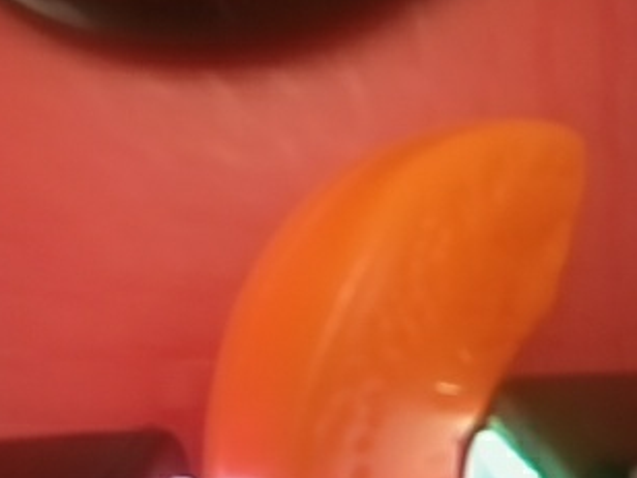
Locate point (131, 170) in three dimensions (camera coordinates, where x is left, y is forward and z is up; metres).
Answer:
(0.023, 0.086, 0.009)

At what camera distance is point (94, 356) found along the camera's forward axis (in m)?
0.087

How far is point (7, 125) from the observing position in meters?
0.086

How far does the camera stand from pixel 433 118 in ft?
0.278

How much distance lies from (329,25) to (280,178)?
20mm

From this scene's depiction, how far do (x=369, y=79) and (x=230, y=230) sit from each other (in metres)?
0.026

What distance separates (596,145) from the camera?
0.275 ft

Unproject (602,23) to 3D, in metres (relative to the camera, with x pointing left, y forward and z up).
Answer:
(-0.035, 0.083, 0.027)

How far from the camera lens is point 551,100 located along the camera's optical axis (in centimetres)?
8.4

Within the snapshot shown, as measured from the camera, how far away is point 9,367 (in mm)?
87

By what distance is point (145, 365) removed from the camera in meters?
0.087

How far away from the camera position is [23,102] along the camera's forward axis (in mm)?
86

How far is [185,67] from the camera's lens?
85 mm

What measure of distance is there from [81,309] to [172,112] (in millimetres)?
27

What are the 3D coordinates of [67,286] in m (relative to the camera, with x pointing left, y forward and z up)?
(0.032, 0.087, -0.006)
